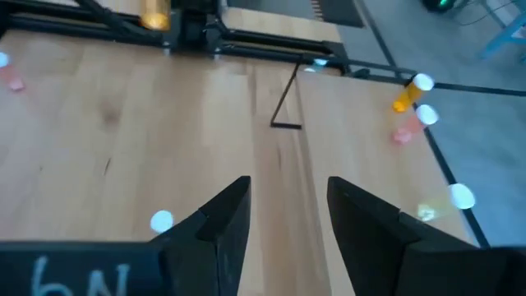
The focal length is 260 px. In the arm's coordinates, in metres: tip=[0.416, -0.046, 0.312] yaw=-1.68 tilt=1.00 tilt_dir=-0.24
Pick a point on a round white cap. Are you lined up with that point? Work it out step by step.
Round white cap: at (463, 196)
Where the gripper would land if lowered vertically: (220, 290)
Error right in the picture ≈ 0.228 m
Error up in the picture ≈ 0.068 m
Picture right, in the arm's axes = (cos(yaw), sin(yaw)) = (cos(-1.68), sin(-1.68)) = (-0.109, -0.994)
Picture up, in the arm's axes = (-sin(yaw), cos(yaw)) = (0.994, -0.109)
Move = error right × picture right + error up × picture up = 0.228 × (-0.109, -0.994) + 0.068 × (0.994, -0.109) = (0.043, -0.234) m
Goal = tip + move = (0.416, -0.046) + (0.043, -0.234) = (0.459, -0.280) m
Length of the move = √(0.043² + (-0.234)²) = 0.238 m
Lined up (within 0.02 m)? 0.238 ≥ 0.02, so no
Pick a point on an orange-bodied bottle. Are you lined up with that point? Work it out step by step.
Orange-bodied bottle: at (421, 85)
Where the gripper would land if lowered vertically: (220, 290)
Error right in the picture ≈ 0.238 m
Error up in the picture ≈ 0.234 m
Picture right, in the arm's axes = (cos(yaw), sin(yaw)) = (cos(-1.68), sin(-1.68)) = (-0.109, -0.994)
Picture up, in the arm's axes = (-sin(yaw), cos(yaw)) = (0.994, -0.109)
Move = error right × picture right + error up × picture up = 0.238 × (-0.109, -0.994) + 0.234 × (0.994, -0.109) = (0.207, -0.262) m
Goal = tip + move = (0.416, -0.046) + (0.207, -0.262) = (0.623, -0.308) m
Length of the move = √(0.207² + (-0.262)²) = 0.334 m
Lined up (within 0.02 m)? 0.334 ≥ 0.02, so no
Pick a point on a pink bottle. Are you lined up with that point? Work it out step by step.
Pink bottle: at (424, 118)
Where the gripper would land if lowered vertically: (220, 290)
Error right in the picture ≈ 0.221 m
Error up in the picture ≈ 0.172 m
Picture right, in the arm's axes = (cos(yaw), sin(yaw)) = (cos(-1.68), sin(-1.68)) = (-0.109, -0.994)
Picture up, in the arm's axes = (-sin(yaw), cos(yaw)) = (0.994, -0.109)
Move = error right × picture right + error up × picture up = 0.221 × (-0.109, -0.994) + 0.172 × (0.994, -0.109) = (0.147, -0.238) m
Goal = tip + move = (0.416, -0.046) + (0.147, -0.238) = (0.563, -0.284) m
Length of the move = √(0.147² + (-0.238)²) = 0.280 m
Lined up (within 0.02 m)? 0.280 ≥ 0.02, so no
